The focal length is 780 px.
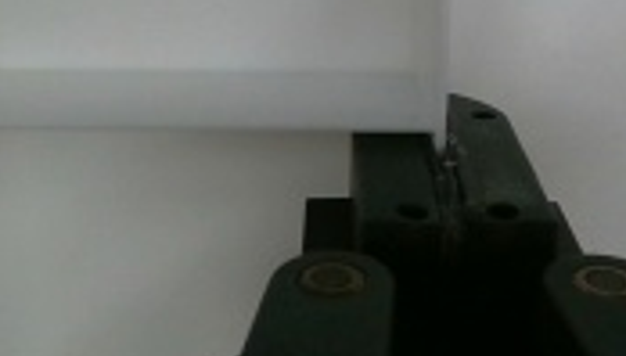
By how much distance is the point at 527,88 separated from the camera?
0.17 m

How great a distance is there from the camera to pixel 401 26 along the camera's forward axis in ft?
0.55

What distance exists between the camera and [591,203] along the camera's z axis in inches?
6.88

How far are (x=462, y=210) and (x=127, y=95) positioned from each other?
0.09 meters

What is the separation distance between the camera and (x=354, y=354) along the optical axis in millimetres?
69

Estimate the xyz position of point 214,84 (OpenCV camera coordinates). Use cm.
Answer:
(-2.0, -2.0, 16.4)

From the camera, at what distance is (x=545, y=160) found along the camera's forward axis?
172mm

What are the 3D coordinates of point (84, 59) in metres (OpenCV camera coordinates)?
(-0.050, -0.026, 0.173)

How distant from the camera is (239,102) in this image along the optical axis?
148mm

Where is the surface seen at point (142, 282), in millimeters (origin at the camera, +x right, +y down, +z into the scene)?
(-39, 24, 186)

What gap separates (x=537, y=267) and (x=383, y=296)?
0.02 m

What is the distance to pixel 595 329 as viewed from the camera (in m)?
0.07

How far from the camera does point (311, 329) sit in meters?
0.07

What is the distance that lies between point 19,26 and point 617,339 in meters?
0.14

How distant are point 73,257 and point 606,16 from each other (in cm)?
13.1

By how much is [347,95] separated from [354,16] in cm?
2.2

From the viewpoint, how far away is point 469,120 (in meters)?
0.13
